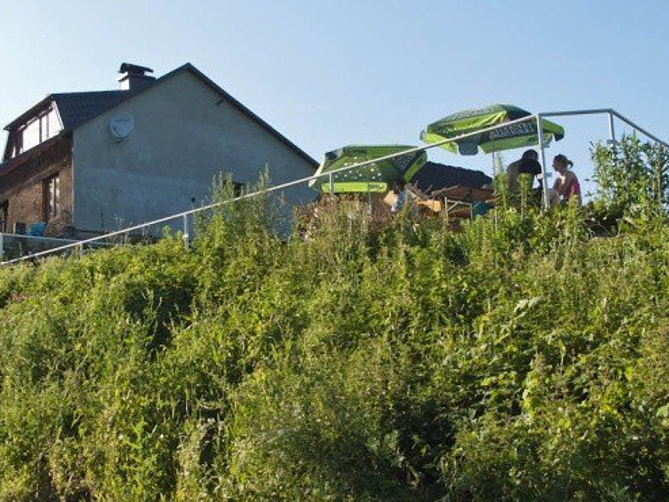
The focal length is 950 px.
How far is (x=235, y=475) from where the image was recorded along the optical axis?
23.4 ft

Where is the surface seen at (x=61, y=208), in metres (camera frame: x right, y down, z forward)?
(-8.60, -1.35, 29.55)

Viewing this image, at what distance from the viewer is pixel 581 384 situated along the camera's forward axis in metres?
6.20

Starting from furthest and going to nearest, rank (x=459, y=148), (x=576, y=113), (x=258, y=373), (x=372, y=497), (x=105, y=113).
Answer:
(x=105, y=113)
(x=459, y=148)
(x=576, y=113)
(x=258, y=373)
(x=372, y=497)

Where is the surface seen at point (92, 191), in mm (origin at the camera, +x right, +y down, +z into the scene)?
(-7576, -1851, 29442)

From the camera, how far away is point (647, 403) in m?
5.52

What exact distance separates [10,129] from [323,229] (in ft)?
90.4

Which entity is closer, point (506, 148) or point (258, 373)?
point (258, 373)

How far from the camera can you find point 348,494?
5924 mm

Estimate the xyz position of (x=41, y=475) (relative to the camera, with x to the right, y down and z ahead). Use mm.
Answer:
(-2786, 2134, 8876)

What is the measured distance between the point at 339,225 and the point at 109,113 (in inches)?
844

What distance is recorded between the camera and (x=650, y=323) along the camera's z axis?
6.31 m

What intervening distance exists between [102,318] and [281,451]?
5.43 metres

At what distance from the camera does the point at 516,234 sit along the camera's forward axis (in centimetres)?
915

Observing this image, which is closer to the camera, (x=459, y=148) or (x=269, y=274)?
(x=269, y=274)

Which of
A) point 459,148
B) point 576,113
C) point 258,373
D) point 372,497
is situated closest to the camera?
point 372,497

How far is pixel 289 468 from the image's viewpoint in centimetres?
615

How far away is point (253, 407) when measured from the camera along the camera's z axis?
7471 mm

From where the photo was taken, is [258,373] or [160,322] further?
[160,322]

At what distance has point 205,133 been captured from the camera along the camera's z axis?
32839mm

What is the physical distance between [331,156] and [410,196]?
13.1 feet

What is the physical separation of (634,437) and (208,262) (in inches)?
275

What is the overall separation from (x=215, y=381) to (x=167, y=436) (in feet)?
2.23
